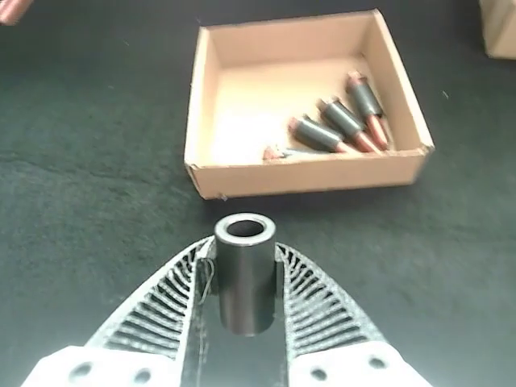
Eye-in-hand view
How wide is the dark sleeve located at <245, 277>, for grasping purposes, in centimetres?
2.0 centimetres
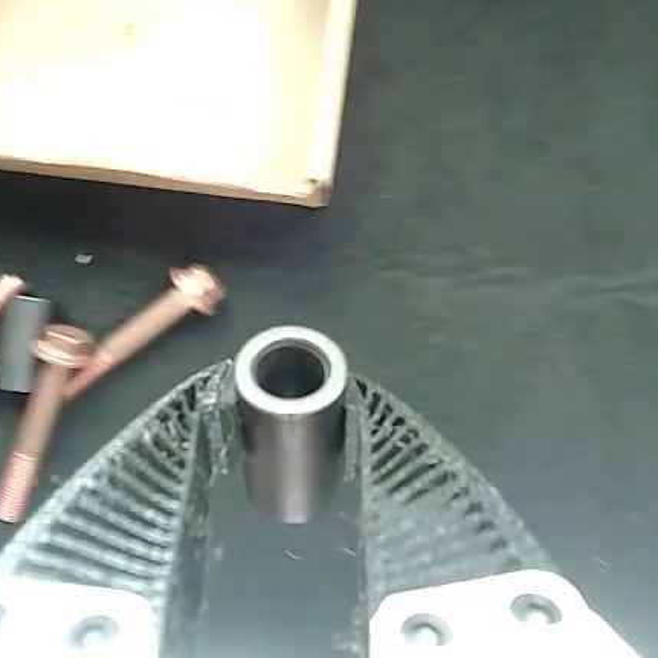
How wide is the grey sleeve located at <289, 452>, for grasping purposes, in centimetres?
1.8 centimetres
